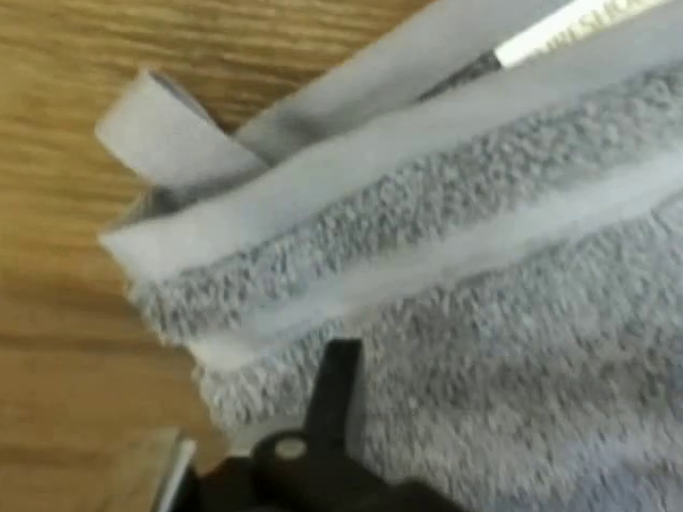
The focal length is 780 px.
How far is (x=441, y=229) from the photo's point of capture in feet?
0.548

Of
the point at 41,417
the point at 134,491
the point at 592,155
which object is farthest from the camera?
the point at 41,417

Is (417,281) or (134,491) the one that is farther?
(417,281)

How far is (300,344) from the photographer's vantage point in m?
0.177

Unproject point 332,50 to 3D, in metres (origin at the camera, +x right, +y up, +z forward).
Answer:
(-0.002, 0.045, 0.174)

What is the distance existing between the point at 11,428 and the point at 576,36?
0.162 metres

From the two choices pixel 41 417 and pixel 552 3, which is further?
pixel 41 417

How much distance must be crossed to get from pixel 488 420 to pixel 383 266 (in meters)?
0.044

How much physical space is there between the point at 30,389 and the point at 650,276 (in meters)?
0.149

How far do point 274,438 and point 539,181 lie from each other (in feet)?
0.261

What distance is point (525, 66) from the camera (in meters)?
0.159

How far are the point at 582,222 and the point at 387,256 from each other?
43mm

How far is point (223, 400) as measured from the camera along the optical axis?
7.04 inches

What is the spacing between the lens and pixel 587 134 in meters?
0.157

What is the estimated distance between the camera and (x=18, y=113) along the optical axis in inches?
7.26

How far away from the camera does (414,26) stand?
0.162 meters

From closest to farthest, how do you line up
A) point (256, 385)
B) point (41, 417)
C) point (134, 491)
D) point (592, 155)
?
point (134, 491)
point (592, 155)
point (256, 385)
point (41, 417)

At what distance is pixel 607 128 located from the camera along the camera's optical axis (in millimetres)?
157

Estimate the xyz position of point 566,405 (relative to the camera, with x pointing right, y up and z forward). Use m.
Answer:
(0.052, -0.035, 0.175)

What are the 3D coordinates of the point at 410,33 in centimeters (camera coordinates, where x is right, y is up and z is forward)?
(1.4, 4.6, 16.2)

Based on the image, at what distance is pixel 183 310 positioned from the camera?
0.175 metres

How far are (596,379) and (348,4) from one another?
0.100m

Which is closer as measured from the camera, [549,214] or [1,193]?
[549,214]
